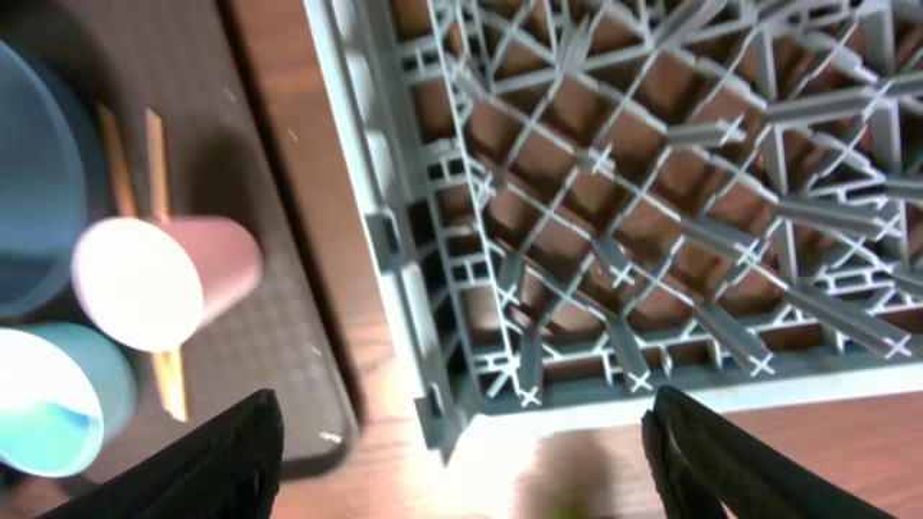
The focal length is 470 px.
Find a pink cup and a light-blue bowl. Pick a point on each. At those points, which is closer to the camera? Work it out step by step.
Pink cup: pixel (165, 273), depth ≈ 25.9 cm
Light-blue bowl: pixel (52, 156), depth ≈ 34.8 cm
Depths: 25.9 < 34.8
Answer: pink cup
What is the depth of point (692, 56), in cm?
25.7
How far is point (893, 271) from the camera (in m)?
0.26
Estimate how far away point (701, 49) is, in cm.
25.8
